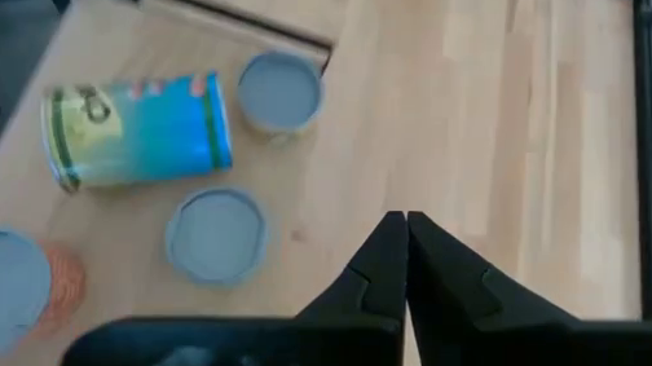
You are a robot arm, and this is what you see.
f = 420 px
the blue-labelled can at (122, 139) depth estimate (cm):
24.8
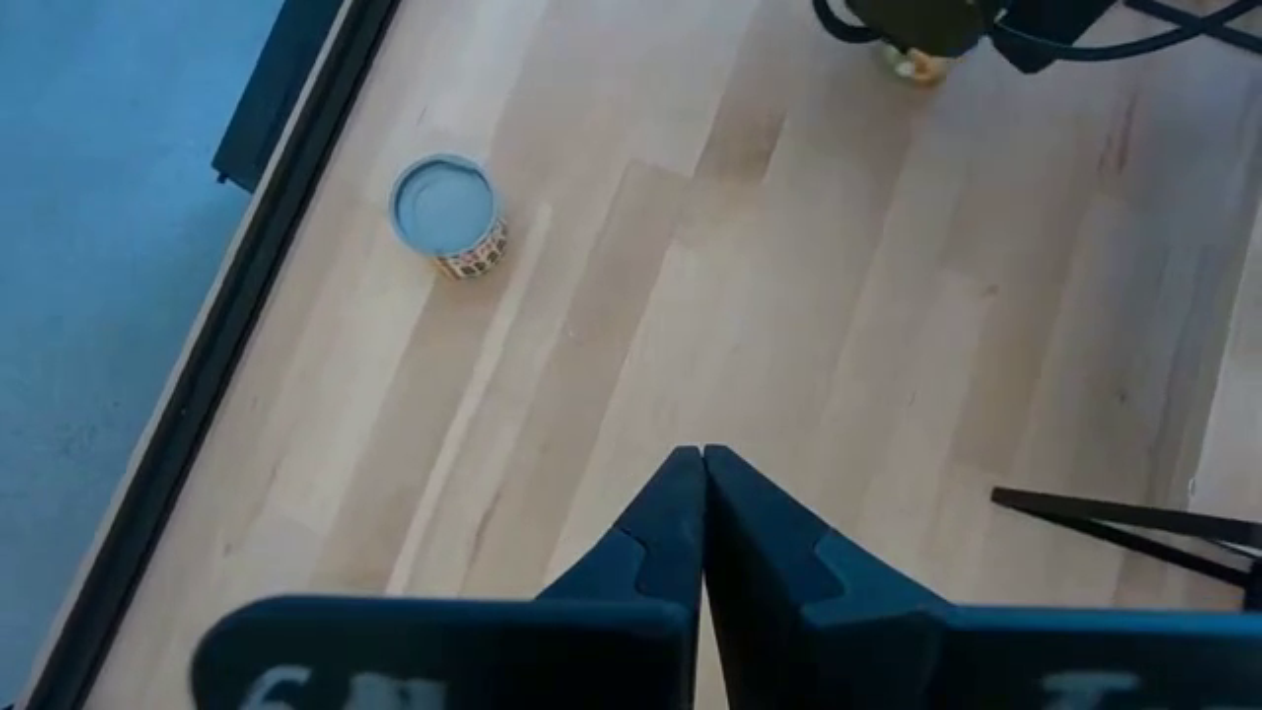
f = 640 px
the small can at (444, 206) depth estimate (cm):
39.0
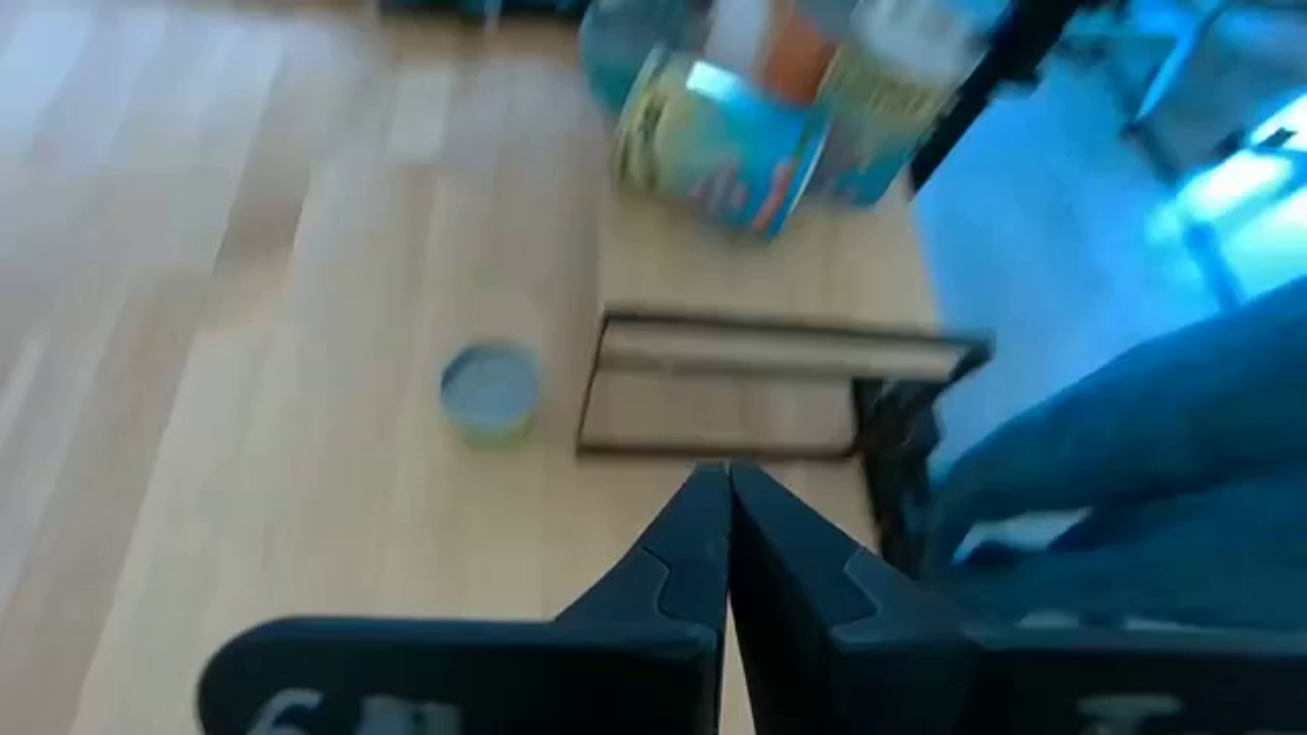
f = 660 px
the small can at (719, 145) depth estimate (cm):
33.2
